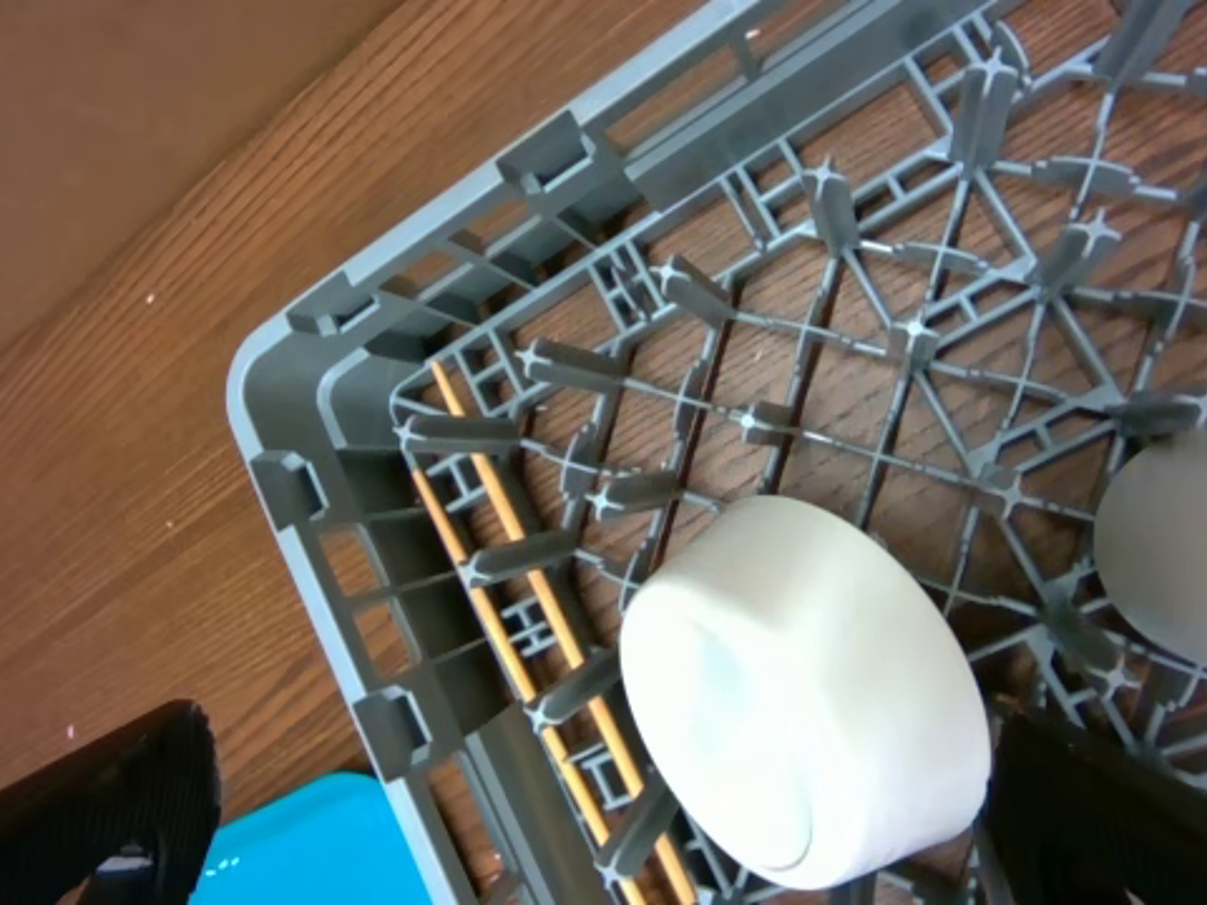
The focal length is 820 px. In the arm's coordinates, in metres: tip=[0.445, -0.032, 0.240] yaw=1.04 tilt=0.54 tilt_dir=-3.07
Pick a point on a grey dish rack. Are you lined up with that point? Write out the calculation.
Grey dish rack: at (526, 287)
Where the gripper would land: (762, 583)
Offset right in the picture: about -0.112 m
Offset up in the picture: about 0.104 m
Picture right, in the arm's axes = (cos(yaw), sin(yaw)) = (cos(1.04), sin(1.04)) = (0.506, 0.862)
Picture up, in the arm's axes = (-sin(yaw), cos(yaw)) = (-0.862, 0.506)
Move = offset right * picture right + offset up * picture up = -0.112 * (0.506, 0.862) + 0.104 * (-0.862, 0.506) = (-0.146, -0.044) m
Target = tip + move = (0.445, -0.032) + (-0.146, -0.044) = (0.299, -0.076) m
Length of the move = sqrt((-0.146)^2 + (-0.044)^2) = 0.152 m
Lined up (within 0.02 m)? 0.152 >= 0.02, so no
